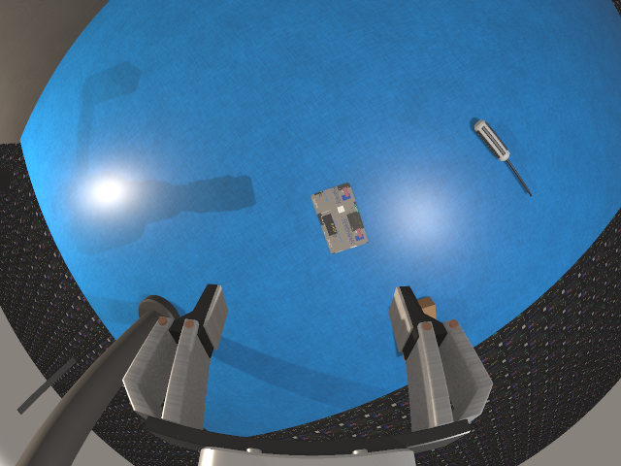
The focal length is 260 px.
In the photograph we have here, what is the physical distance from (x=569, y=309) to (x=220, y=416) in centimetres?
202.3

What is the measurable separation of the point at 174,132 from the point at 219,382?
0.461 metres

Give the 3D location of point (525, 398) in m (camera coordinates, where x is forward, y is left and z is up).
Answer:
(1.252, -1.738, -1.338)

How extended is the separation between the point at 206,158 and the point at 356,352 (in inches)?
15.06

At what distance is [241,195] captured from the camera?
1.122 feet

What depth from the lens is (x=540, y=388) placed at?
122.8cm

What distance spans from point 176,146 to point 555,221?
0.648m

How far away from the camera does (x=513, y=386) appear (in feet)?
3.979

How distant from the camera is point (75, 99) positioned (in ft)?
1.025

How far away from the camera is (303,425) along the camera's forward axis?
1347 millimetres

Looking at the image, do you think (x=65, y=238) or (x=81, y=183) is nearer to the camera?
(x=81, y=183)

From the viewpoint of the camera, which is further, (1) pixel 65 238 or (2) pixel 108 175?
(1) pixel 65 238

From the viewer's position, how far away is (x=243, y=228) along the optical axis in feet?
1.159

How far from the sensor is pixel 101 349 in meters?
1.355

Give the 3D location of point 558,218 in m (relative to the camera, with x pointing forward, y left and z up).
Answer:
(0.313, -0.449, 0.025)

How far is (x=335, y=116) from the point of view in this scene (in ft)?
1.013
